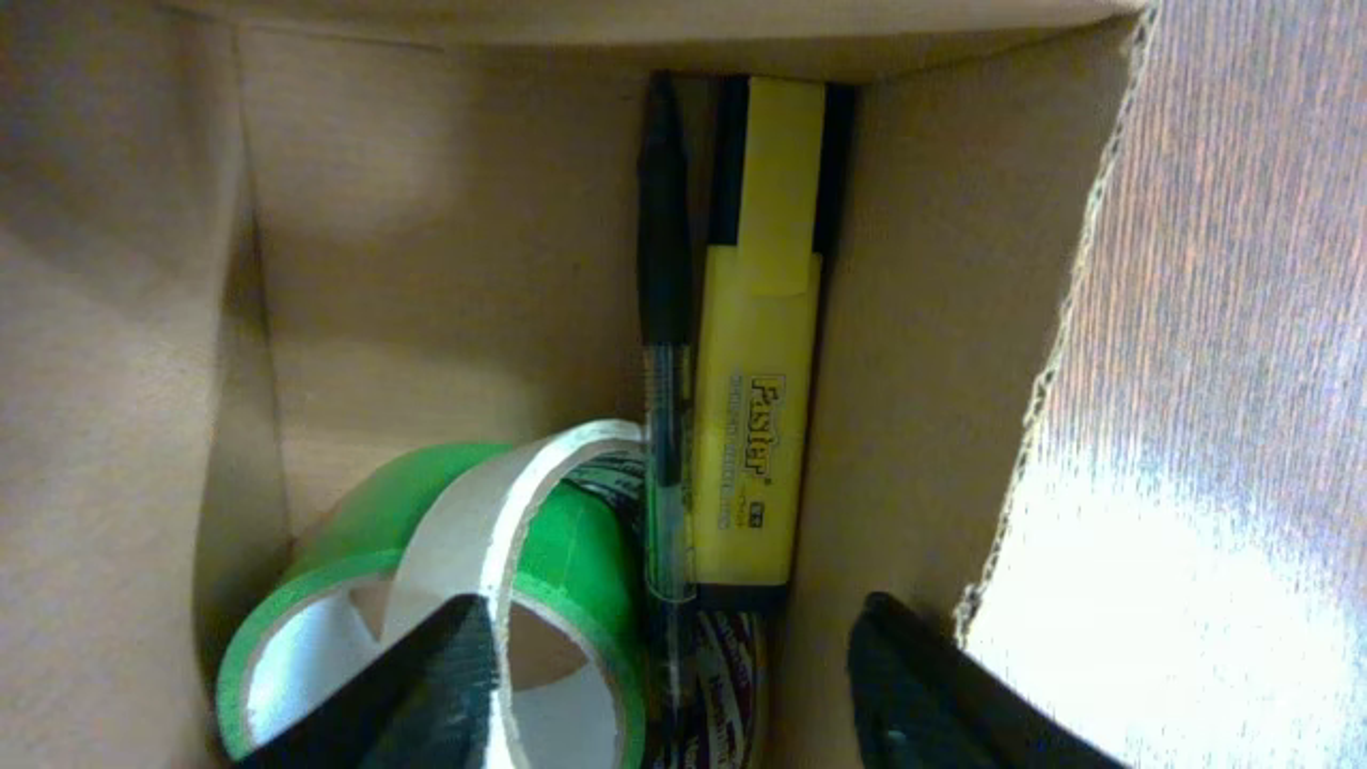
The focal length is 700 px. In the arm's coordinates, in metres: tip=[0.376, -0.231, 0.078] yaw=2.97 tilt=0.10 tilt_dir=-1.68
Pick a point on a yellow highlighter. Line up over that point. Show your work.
Yellow highlighter: pixel (776, 114)
Going straight down, the gripper lands at: (683, 447)
Error right in the image ≈ 0.017 m
Error up in the image ≈ 0.068 m
Image right, in the arm's axes = (cos(yaw), sin(yaw)) = (cos(2.97), sin(2.97)) = (-0.985, 0.171)
Image up, in the arm's axes = (-sin(yaw), cos(yaw)) = (-0.171, -0.985)
Move = error right × image right + error up × image up = 0.017 × (-0.985, 0.171) + 0.068 × (-0.171, -0.985) = (-0.028, -0.064) m
New position = tip + move = (0.376, -0.231) + (-0.028, -0.064) = (0.348, -0.295) m
Length of the move = √((-0.028)² + (-0.064)²) = 0.070 m
Lined up before moving (within 0.02 m)? 0.070 ≥ 0.02, so no
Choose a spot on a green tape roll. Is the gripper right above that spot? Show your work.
Green tape roll: pixel (577, 565)
Going straight down, the gripper lands at: (683, 447)
Error right in the image ≈ -0.021 m
Error up in the image ≈ -0.018 m
Image right, in the arm's axes = (cos(yaw), sin(yaw)) = (cos(2.97), sin(2.97)) = (-0.985, 0.171)
Image up, in the arm's axes = (-sin(yaw), cos(yaw)) = (-0.171, -0.985)
Move = error right × image right + error up × image up = -0.021 × (-0.985, 0.171) + (-0.018) × (-0.171, -0.985) = (0.024, 0.014) m
New position = tip + move = (0.376, -0.231) + (0.024, 0.014) = (0.400, -0.217) m
Length of the move = √(0.024² + 0.014²) = 0.028 m
Lined up (within 0.02 m)? 0.028 ≥ 0.02, so no
